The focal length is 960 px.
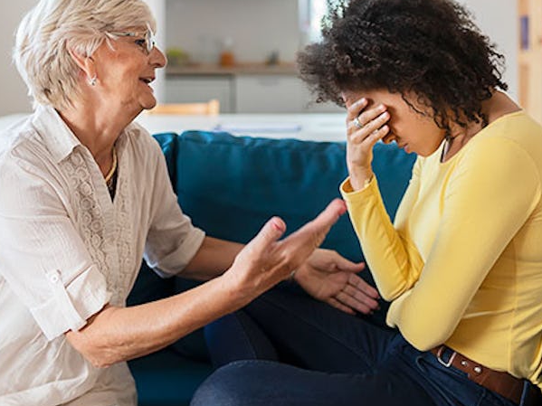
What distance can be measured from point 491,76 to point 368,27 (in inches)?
8.7

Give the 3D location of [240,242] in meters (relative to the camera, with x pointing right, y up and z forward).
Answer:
(-0.07, -0.09, 2.17)

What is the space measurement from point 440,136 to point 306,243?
38 cm

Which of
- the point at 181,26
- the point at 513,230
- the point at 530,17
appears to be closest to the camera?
the point at 513,230

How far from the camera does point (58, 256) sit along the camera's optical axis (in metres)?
1.53

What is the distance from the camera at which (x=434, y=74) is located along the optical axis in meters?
1.55

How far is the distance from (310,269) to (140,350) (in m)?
0.61

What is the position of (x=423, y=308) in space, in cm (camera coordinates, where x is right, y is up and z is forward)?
(24, -17, 153)

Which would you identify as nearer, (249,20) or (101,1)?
(101,1)

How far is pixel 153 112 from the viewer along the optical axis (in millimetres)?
4548

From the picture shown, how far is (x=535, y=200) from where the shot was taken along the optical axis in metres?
1.47

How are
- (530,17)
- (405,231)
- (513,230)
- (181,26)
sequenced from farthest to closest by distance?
(181,26), (530,17), (405,231), (513,230)

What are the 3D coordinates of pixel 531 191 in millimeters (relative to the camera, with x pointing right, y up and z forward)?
(397, 18, 1466)

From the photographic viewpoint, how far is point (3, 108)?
6.22 metres

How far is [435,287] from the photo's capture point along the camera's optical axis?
151 cm

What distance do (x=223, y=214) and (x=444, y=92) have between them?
76 centimetres

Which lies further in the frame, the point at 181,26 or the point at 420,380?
the point at 181,26

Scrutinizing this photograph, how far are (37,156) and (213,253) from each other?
1.76 feet

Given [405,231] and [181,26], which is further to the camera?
[181,26]

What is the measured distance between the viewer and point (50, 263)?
1526 millimetres

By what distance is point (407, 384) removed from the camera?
1620mm

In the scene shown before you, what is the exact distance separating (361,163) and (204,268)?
0.50 m

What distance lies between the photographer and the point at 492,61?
1.62m
